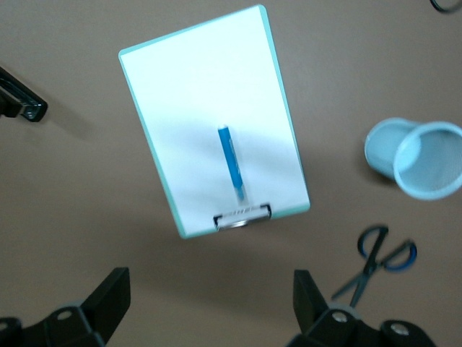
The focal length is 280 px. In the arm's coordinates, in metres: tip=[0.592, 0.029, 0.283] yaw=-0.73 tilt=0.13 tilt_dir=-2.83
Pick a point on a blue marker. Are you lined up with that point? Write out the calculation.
Blue marker: at (231, 162)
Going straight down, the gripper lands at: (235, 174)
Gap right in the picture ≈ -0.005 m
Gap up in the picture ≈ 0.018 m
Picture right, in the arm's axes = (cos(yaw), sin(yaw)) = (cos(-0.73), sin(-0.73)) = (0.745, -0.667)
Picture up, in the arm's axes = (-sin(yaw), cos(yaw)) = (0.667, 0.745)
Move = gap right * picture right + gap up * picture up = -0.005 * (0.745, -0.667) + 0.018 * (0.667, 0.745) = (0.008, 0.017) m
Target = tip + move = (0.592, 0.029) + (0.008, 0.017) = (0.600, 0.046) m
Length of the move = sqrt(0.008^2 + 0.017^2) = 0.019 m
Lined up (within 0.02 m)? 0.019 < 0.02, so yes
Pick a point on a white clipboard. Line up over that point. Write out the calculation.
White clipboard: at (195, 87)
Going straight down, the gripper lands at: (235, 174)
Gap right in the picture ≈ -0.057 m
Gap up in the picture ≈ 0.129 m
Picture right, in the arm's axes = (cos(yaw), sin(yaw)) = (cos(-0.73), sin(-0.73)) = (0.745, -0.667)
Picture up, in the arm's axes = (-sin(yaw), cos(yaw)) = (0.667, 0.745)
Move = gap right * picture right + gap up * picture up = -0.057 * (0.745, -0.667) + 0.129 * (0.667, 0.745) = (0.044, 0.134) m
Target = tip + move = (0.592, 0.029) + (0.044, 0.134) = (0.636, 0.163) m
Length of the move = sqrt(0.044^2 + 0.134^2) = 0.141 m
Lined up already (within 0.02 m)? 0.141 >= 0.02, so no
